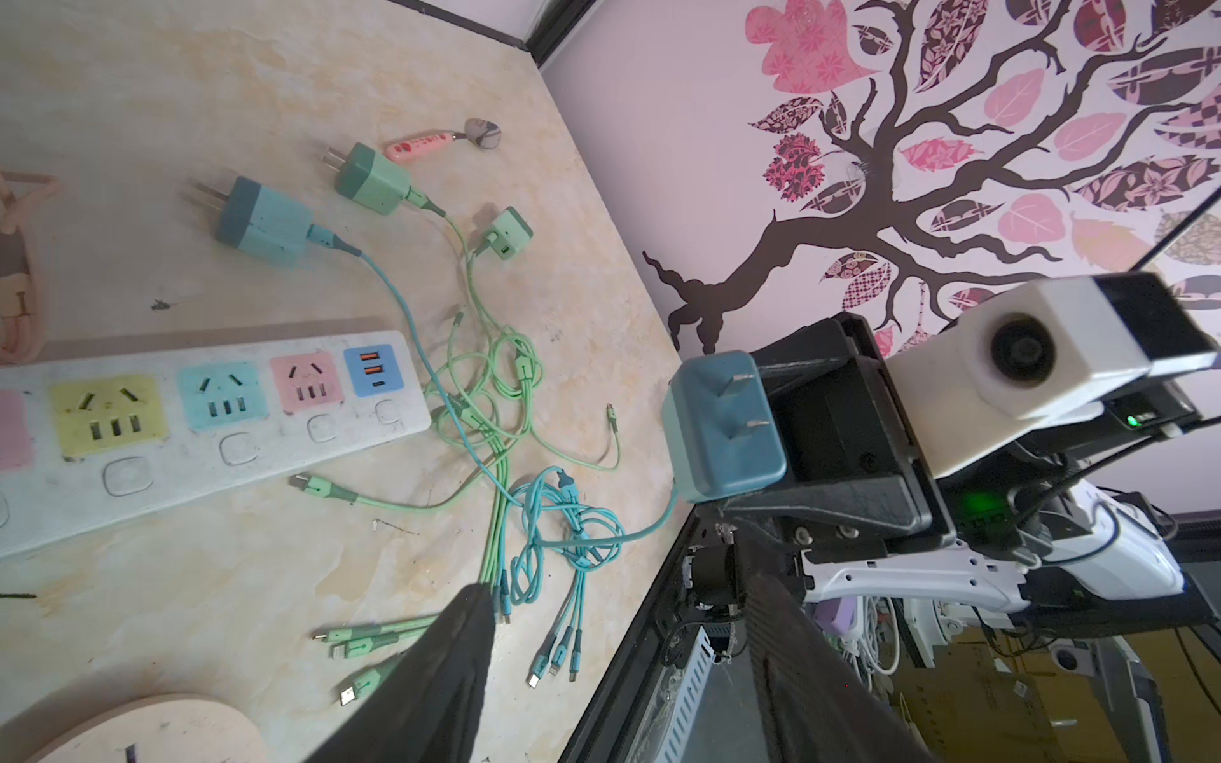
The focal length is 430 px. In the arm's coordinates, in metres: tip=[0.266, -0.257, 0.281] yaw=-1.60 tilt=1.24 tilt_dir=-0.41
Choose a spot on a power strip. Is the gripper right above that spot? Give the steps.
Power strip: at (129, 435)
Where the gripper would land: (278, 651)
Gap right in the image ≈ -0.102 m
Gap up in the image ≈ 0.080 m
Image right, in the arm's axes = (cos(yaw), sin(yaw)) = (cos(-1.60), sin(-1.60)) = (-0.029, -1.000)
Image up, in the arm's axes = (-sin(yaw), cos(yaw)) = (1.000, -0.029)
Move = gap right × image right + gap up × image up = -0.102 × (-0.029, -1.000) + 0.080 × (1.000, -0.029) = (0.083, 0.100) m
Target = tip + move = (0.266, -0.257) + (0.083, 0.100) = (0.349, -0.157) m
Distance to move = √(0.083² + 0.100²) = 0.130 m
Lined up (within 0.02 m)? 0.130 ≥ 0.02, so no
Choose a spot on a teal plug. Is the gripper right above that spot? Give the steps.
Teal plug: at (371, 181)
Where the gripper would land: (278, 651)
Gap right in the image ≈ -0.062 m (measured parallel to the ground, though from here the point appears right of the landing spot)
Gap up in the image ≈ 0.310 m
Image right, in the arm's axes = (cos(yaw), sin(yaw)) = (cos(-1.60), sin(-1.60)) = (-0.029, -1.000)
Image up, in the arm's axes = (-sin(yaw), cos(yaw)) = (1.000, -0.029)
Move = gap right × image right + gap up × image up = -0.062 × (-0.029, -1.000) + 0.310 × (1.000, -0.029) = (0.312, 0.053) m
Target = tip + move = (0.266, -0.257) + (0.312, 0.053) = (0.578, -0.204) m
Distance to move = √(0.312² + 0.053²) = 0.316 m
Lined up (within 0.02 m)? 0.316 ≥ 0.02, so no
